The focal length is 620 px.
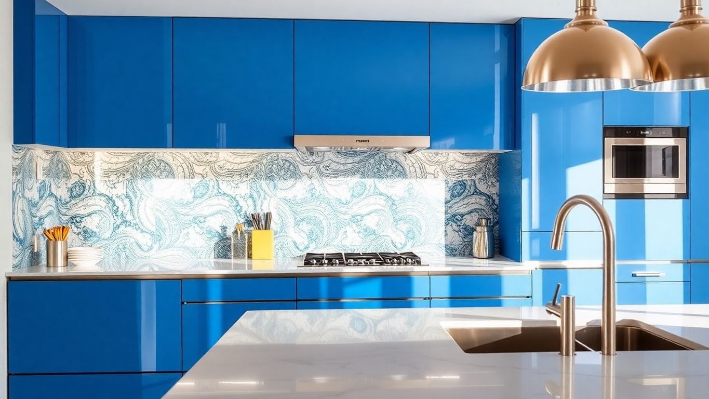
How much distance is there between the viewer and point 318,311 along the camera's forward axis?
206 cm

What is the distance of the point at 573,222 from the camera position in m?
3.51

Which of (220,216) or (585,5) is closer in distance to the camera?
(585,5)

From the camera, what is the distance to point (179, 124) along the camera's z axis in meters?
3.52

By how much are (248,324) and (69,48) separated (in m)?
2.40

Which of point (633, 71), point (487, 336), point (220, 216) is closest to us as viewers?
point (633, 71)

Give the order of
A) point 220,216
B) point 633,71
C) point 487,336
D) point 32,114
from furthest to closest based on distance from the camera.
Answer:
point 220,216, point 32,114, point 487,336, point 633,71

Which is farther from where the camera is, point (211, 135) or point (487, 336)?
point (211, 135)

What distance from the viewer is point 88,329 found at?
127 inches

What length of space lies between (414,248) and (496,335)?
2.16 metres

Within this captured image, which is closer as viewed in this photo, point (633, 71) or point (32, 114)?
point (633, 71)

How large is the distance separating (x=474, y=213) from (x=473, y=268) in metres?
0.71

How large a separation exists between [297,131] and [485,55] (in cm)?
120

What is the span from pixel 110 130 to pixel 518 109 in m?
2.34

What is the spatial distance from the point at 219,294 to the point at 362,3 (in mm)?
1733

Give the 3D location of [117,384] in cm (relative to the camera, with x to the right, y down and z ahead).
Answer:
(-126, 98, 326)

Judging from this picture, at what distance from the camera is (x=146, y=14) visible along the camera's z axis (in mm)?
3477

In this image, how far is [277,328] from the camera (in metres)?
1.80

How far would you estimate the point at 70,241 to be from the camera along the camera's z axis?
3814 millimetres

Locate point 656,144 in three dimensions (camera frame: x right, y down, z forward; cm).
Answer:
(175, -32, 357)

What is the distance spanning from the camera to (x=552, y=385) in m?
1.26

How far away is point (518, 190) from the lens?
3.56 metres

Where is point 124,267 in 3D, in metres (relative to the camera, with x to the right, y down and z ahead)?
(-1.26, 0.37, 3.38)
